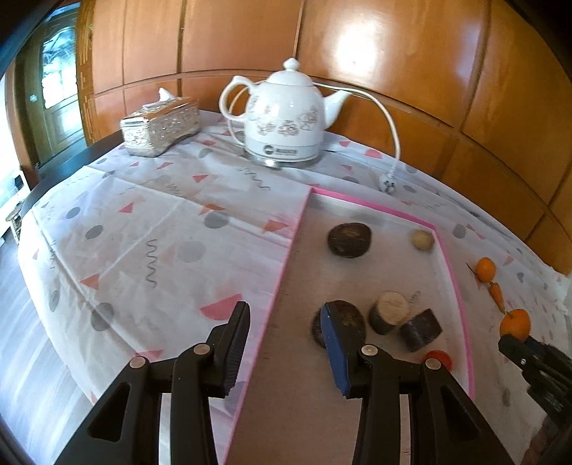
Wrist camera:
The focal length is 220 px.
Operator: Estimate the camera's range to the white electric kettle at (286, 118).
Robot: 0.300 metres.
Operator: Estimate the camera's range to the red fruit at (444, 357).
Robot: 0.133 metres.
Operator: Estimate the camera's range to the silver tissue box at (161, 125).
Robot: 0.347 metres.
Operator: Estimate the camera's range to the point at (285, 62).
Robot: 0.269 metres.
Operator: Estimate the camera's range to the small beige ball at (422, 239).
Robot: 0.244 metres.
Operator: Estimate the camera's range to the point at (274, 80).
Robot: 0.284 metres.
